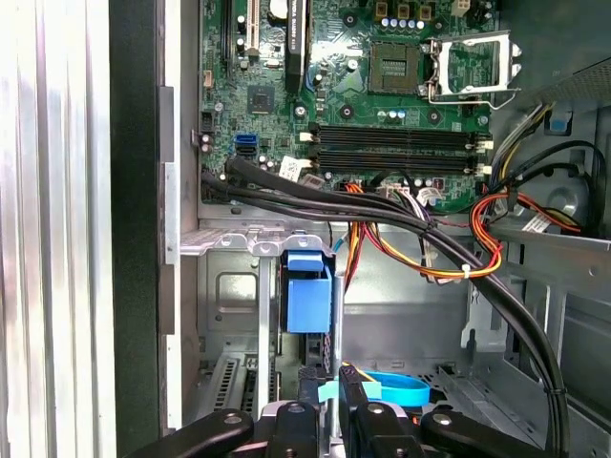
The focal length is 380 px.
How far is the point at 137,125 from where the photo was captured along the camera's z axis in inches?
6.07

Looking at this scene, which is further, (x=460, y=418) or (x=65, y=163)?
(x=65, y=163)

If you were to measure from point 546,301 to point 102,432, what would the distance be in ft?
1.26

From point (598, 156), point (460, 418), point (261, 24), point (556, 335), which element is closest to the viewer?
point (460, 418)

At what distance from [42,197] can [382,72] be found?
1.006 feet

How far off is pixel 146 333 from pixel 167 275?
1.02 inches

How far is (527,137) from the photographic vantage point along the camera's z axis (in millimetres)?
332

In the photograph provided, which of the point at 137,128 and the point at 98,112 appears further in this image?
the point at 98,112

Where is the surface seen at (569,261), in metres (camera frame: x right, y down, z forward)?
(0.165, 0.018, 0.234)

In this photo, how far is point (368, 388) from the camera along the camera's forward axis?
176 mm

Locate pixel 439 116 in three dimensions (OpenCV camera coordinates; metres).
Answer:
(0.114, -0.099, 0.320)

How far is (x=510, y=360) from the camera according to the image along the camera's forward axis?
1.146 ft

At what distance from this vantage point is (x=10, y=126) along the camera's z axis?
31.1 centimetres

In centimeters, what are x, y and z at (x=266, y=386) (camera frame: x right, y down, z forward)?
(-1.9, 7.6, 18.7)

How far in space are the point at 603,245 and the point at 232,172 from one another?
0.24m

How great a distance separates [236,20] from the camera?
11.72 inches

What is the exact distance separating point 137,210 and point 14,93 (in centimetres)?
25.3

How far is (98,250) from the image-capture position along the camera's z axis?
1.071 ft

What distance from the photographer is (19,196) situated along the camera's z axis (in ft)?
1.04

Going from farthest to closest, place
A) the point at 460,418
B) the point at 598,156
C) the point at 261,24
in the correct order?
the point at 598,156 > the point at 261,24 > the point at 460,418

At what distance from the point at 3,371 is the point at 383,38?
437 millimetres

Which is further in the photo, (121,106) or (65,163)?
(65,163)

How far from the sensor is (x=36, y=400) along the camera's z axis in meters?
0.34
